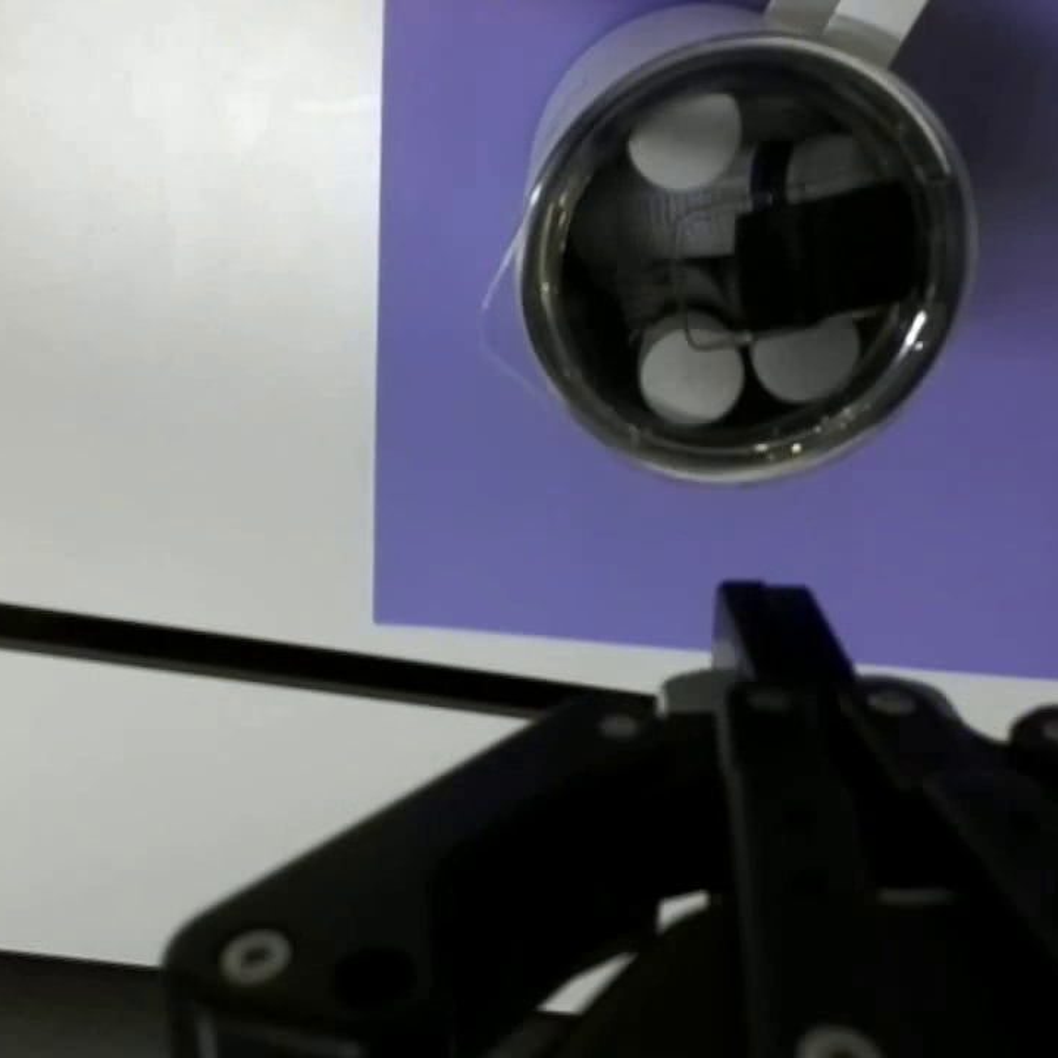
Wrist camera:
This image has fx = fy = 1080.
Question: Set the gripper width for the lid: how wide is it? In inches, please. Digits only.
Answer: 3.3

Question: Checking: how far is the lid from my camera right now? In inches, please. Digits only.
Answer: 8.3

